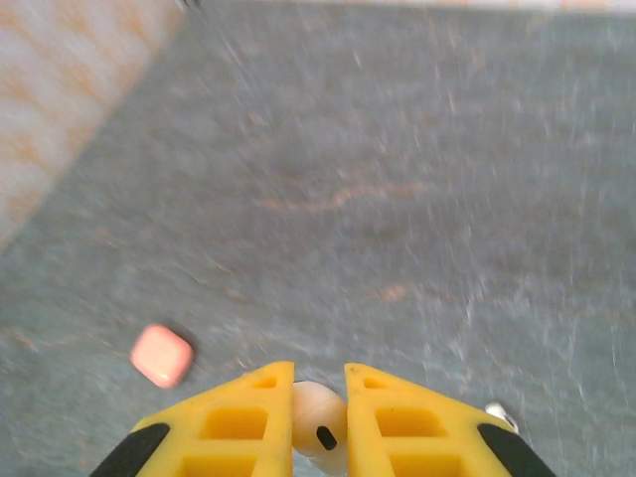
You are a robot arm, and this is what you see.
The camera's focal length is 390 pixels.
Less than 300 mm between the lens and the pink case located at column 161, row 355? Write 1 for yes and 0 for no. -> 0
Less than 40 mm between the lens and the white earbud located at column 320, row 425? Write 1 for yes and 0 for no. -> 0
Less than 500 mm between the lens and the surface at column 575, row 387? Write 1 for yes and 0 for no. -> 1
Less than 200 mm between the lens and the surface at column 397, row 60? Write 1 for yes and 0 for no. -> 0
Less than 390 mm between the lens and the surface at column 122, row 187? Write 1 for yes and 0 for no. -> 0
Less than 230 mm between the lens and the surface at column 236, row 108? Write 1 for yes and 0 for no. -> 0
